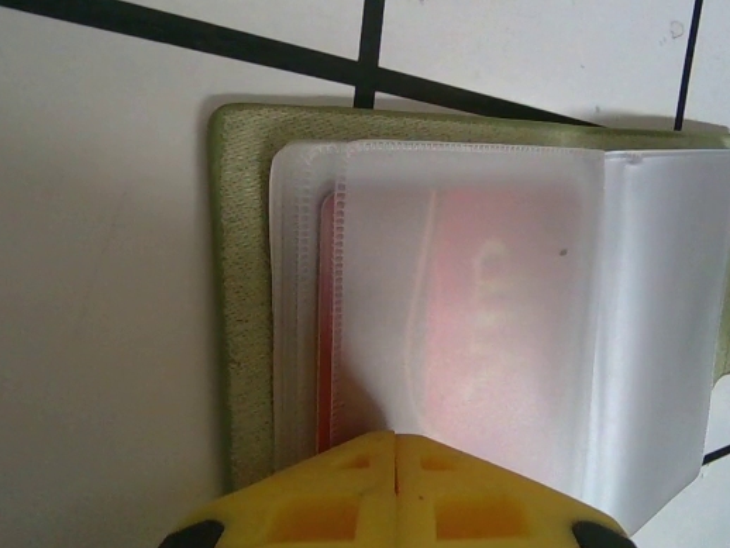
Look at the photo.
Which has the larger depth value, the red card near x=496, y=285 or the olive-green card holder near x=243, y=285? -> red card
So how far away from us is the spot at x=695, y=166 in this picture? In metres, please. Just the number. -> 0.132
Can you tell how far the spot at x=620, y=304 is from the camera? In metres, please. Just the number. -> 0.126
